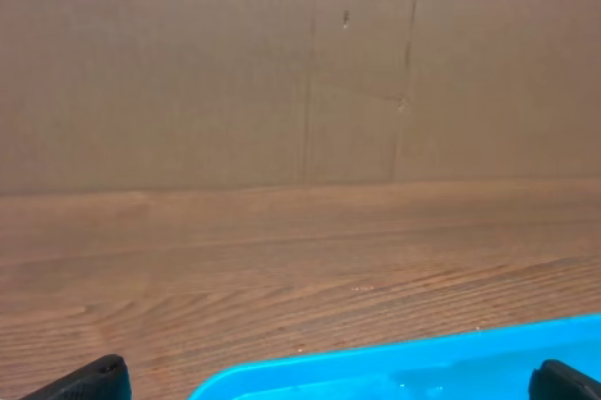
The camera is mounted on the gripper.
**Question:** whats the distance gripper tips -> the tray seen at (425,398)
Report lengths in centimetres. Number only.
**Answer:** 23.5

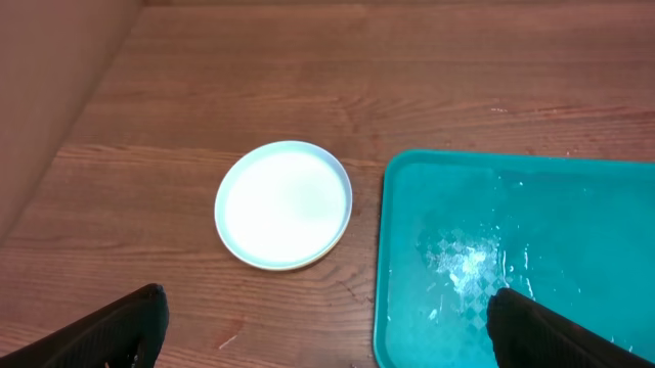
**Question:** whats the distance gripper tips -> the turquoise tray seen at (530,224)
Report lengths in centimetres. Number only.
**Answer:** 42.0

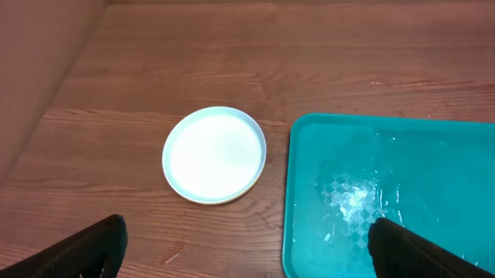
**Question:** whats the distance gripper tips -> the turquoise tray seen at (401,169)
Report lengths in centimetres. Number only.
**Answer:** 42.0

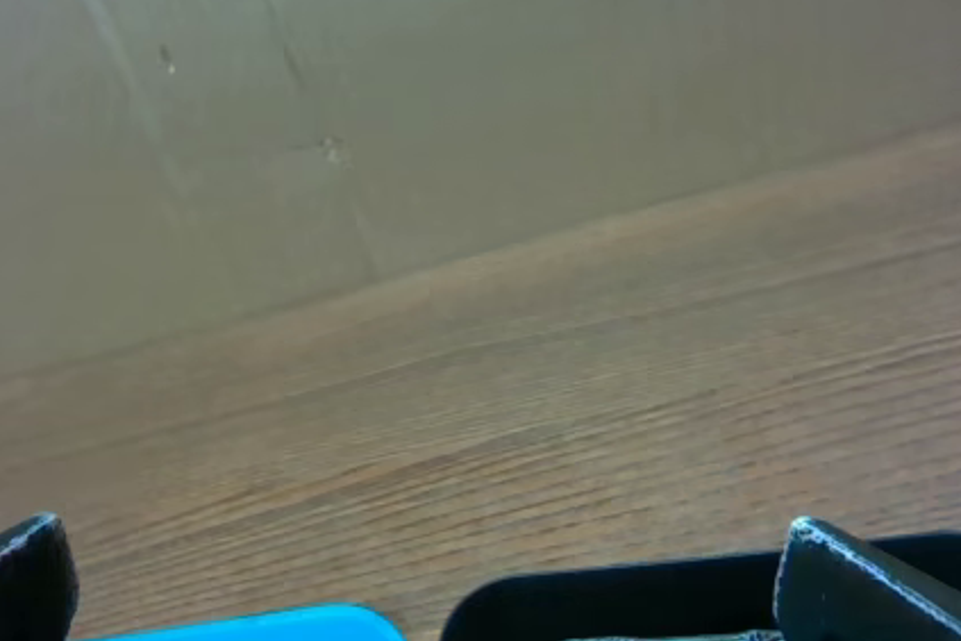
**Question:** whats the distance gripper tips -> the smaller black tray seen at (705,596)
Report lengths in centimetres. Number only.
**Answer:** 19.9

